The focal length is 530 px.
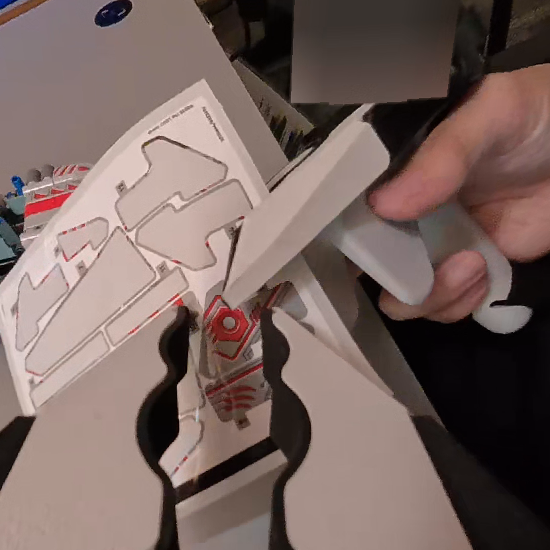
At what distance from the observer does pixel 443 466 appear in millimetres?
85

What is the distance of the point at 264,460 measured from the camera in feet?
0.438

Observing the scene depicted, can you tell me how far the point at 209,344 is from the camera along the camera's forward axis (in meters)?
0.146

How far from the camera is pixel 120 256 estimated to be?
0.561ft

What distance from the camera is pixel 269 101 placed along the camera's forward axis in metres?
0.613

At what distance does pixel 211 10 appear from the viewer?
3.368 feet

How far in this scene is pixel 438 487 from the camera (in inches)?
3.15

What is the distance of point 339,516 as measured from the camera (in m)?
0.073
